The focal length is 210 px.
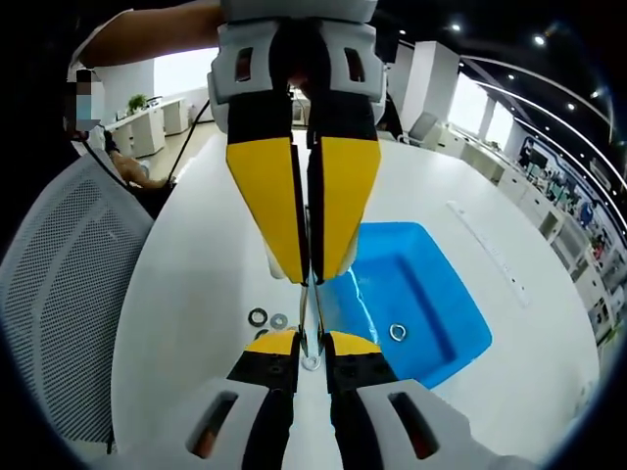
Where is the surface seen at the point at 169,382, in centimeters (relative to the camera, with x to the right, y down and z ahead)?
(-12.4, 12.2, 11.1)

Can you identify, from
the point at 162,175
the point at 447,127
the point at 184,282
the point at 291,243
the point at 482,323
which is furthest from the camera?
the point at 447,127

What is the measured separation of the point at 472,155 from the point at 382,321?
3.103 meters

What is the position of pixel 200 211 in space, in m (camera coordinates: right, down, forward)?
(-0.173, -0.041, 0.275)

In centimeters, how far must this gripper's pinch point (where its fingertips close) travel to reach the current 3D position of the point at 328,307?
7.0

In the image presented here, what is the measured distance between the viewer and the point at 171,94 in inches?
101.78

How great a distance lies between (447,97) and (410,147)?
12.896 feet

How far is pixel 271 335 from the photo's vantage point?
96 mm

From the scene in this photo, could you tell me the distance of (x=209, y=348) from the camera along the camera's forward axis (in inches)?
5.73

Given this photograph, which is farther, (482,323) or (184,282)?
(184,282)

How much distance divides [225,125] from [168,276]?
20.0cm

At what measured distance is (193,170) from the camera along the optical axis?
0.370m

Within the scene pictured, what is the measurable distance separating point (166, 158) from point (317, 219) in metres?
3.051

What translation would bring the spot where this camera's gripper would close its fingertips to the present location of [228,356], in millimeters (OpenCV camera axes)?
(-78, 38, 19)

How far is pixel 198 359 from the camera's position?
0.135 meters

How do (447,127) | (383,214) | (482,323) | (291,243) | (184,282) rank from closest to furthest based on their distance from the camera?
(291,243) < (482,323) < (184,282) < (383,214) < (447,127)

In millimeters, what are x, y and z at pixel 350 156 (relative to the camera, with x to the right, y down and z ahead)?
(11, -27, 63)

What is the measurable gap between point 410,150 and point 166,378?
0.901 m

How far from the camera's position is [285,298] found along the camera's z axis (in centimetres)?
19.7

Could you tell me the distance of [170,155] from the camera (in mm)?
2166

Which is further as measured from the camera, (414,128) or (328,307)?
(414,128)

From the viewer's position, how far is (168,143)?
8.370 ft

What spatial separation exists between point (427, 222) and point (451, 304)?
0.193 metres

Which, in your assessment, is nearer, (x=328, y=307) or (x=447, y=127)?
(x=328, y=307)

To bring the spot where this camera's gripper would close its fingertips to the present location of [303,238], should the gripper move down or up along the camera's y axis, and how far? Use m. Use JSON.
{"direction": "up", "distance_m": 0.062}

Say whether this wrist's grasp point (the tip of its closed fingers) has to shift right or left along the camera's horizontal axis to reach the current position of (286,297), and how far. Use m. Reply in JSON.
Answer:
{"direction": "left", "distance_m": 0.033}

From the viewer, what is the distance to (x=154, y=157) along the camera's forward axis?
6.965 ft
